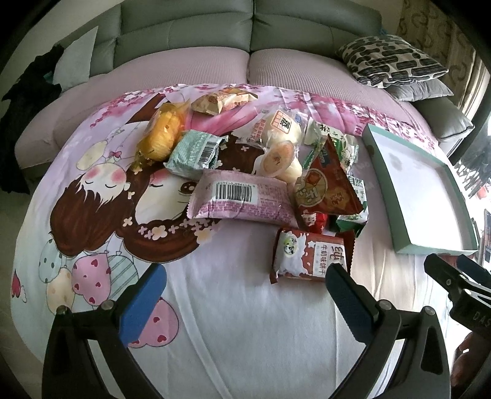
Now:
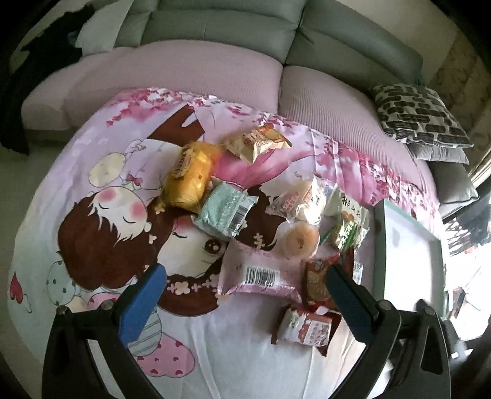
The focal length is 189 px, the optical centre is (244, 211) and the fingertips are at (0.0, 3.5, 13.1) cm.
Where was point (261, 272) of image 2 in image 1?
[233, 185]
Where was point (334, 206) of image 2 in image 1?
[313, 135]
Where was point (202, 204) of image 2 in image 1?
[172, 150]
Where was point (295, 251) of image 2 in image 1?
[274, 168]
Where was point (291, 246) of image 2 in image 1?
[268, 167]
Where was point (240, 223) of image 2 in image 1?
[210, 156]
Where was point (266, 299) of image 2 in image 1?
[255, 230]
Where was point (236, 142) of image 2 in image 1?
[202, 103]
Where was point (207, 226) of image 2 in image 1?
[179, 167]
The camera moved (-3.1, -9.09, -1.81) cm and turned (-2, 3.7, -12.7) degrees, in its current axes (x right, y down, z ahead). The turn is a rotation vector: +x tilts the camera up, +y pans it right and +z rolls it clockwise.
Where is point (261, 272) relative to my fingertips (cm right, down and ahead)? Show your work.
Match in image 1: (233, 185)
Lens distortion: small
Corrected for the turn = (233, 185) rotated by (2, -3.7, 12.7) degrees = (227, 175)
Parallax in y = 175 − 272 = -97 px
Pixels from centre = 175 − 211 = -36 px
Depth = (focal length × move down − pixels from centre × move ahead) ÷ parallax = (189 × (-9.09) − (-36) × (-1.81)) ÷ (-97) = (-1718.01 − 65.16) ÷ (-97) = -1783.17 ÷ (-97) = 18.4 cm
Right of the camera ≈ 1.7 cm
Down from the camera ≈ 6.2 cm
Offset = (right, down, depth) − fingertips = (1.7, 6.2, 18.4) − (0.0, 3.5, 13.1) = (1.7, 2.7, 5.3) cm
Would closing now pinch that exact spot? no
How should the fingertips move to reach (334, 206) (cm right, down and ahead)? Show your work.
Match in image 1: (313, 135)
Lens distortion: too large to triangulate
Depth ≈ 26.9 cm
Right of the camera ≈ 13.9 cm
Down from the camera ≈ -0.8 cm
Offset = (right, down, depth) − fingertips = (13.9, -0.8, 26.9) − (0.0, 3.5, 13.1) = (13.9, -4.3, 13.8) cm
Would closing now pinch that exact spot? no
